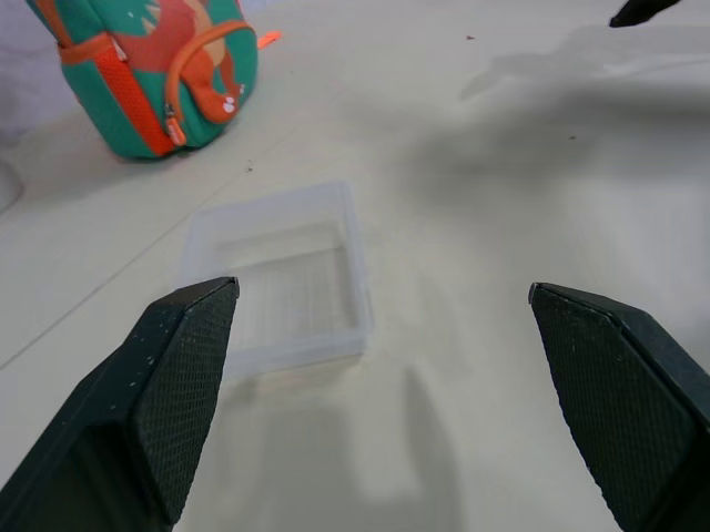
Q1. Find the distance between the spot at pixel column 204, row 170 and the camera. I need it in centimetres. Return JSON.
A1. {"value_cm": 42.3}

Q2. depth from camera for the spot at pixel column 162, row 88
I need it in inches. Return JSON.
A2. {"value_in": 15.1}

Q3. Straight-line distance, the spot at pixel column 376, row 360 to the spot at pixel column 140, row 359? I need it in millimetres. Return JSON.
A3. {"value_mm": 161}

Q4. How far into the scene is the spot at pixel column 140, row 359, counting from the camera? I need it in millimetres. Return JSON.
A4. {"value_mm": 66}

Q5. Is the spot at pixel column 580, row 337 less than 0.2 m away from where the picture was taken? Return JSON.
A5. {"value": true}

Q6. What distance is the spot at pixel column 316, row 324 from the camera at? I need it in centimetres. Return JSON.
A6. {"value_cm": 24.0}

